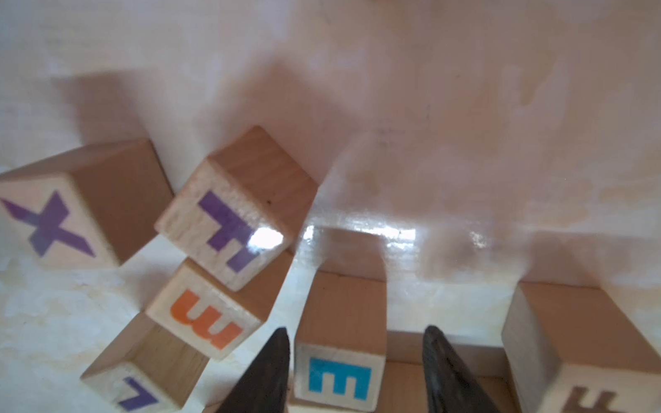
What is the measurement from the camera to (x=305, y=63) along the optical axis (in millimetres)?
80

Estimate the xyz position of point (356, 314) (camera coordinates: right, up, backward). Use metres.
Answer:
(0.009, -0.034, -0.098)

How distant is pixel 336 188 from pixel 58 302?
0.510 feet

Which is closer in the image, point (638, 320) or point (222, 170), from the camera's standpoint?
point (222, 170)

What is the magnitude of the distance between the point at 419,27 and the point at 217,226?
0.073m

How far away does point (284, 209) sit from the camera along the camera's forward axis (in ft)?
0.248

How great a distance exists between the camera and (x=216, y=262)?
81 millimetres

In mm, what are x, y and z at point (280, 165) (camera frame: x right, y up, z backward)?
(-15, 12, -86)

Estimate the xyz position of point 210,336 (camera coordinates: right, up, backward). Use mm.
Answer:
(-38, -38, -95)

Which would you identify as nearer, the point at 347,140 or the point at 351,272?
the point at 347,140

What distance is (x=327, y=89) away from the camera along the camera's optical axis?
0.271 ft

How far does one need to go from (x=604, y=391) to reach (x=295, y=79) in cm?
12.3

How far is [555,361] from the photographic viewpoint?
3.11 inches

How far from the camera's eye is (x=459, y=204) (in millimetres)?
92

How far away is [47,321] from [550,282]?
23.8 cm

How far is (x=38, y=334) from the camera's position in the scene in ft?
0.554

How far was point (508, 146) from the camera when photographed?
0.081m

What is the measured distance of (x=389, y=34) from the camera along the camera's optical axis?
0.240 ft

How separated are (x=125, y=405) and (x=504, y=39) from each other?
180 millimetres

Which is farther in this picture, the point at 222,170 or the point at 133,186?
the point at 133,186

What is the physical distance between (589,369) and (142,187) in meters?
0.143
